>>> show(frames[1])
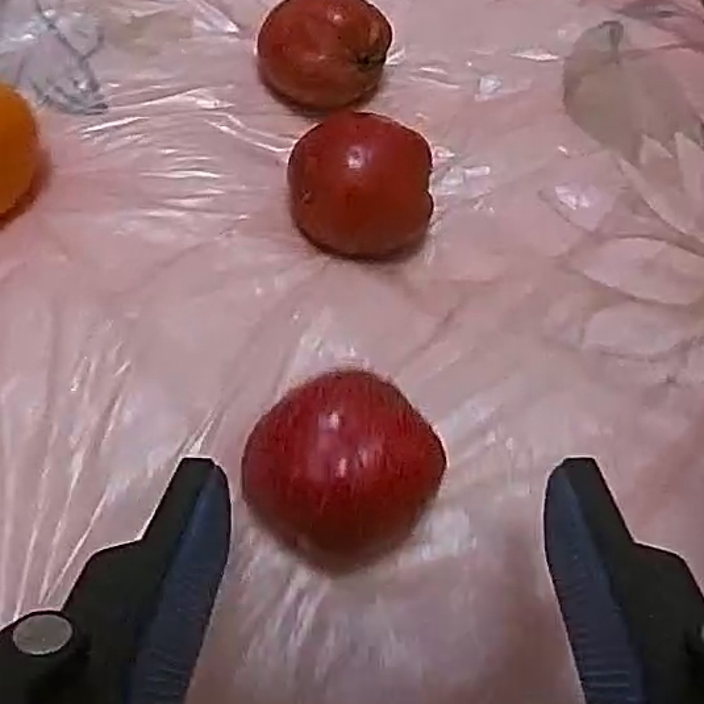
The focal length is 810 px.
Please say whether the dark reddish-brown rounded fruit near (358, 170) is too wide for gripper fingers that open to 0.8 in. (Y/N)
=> Y
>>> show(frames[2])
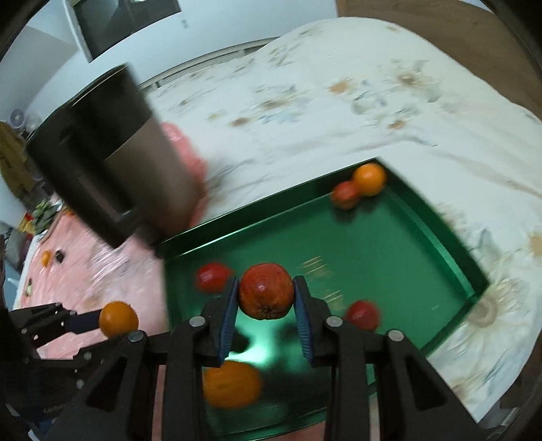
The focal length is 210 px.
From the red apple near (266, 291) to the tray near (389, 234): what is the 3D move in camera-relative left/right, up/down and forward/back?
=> right 5.4 in / up 1.0 in / forward 4.1 in
